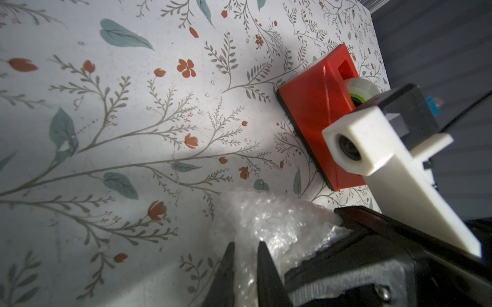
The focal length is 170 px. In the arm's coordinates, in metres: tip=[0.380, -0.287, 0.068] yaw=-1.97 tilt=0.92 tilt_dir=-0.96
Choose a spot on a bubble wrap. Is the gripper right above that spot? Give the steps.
Bubble wrap: pixel (277, 220)
Going straight down, the gripper lands at: (245, 250)
Gap right in the picture ≈ 0.019 m
Gap up in the picture ≈ 0.014 m
Picture right, in the arm's axes = (cos(yaw), sin(yaw)) = (cos(-1.97), sin(-1.97)) = (-0.389, -0.921)
Picture up, in the arm's axes = (-sin(yaw), cos(yaw)) = (0.921, -0.389)
Move = gap right · picture right + gap up · picture up = 0.019 · (-0.389, -0.921) + 0.014 · (0.921, -0.389) = (0.006, -0.023) m
New position = tip + move = (0.380, -0.287) + (0.006, -0.023) = (0.386, -0.310) m
Length of the move = √(0.006² + (-0.023)²) = 0.024 m
Lined up (within 0.02 m)? 0.024 ≥ 0.02, so no
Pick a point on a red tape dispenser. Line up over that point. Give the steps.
Red tape dispenser: pixel (317, 119)
Going straight down, the gripper lands at: (245, 250)
Gap right in the picture ≈ 0.105 m
Gap up in the picture ≈ 0.107 m
Picture right, in the arm's axes = (cos(yaw), sin(yaw)) = (cos(-1.97), sin(-1.97)) = (-0.389, -0.921)
Picture up, in the arm's axes = (-sin(yaw), cos(yaw)) = (0.921, -0.389)
Move = gap right · picture right + gap up · picture up = 0.105 · (-0.389, -0.921) + 0.107 · (0.921, -0.389) = (0.058, -0.138) m
New position = tip + move = (0.380, -0.287) + (0.058, -0.138) = (0.438, -0.425) m
Length of the move = √(0.058² + (-0.138)²) = 0.150 m
Lined up already (within 0.02 m)? 0.150 ≥ 0.02, so no
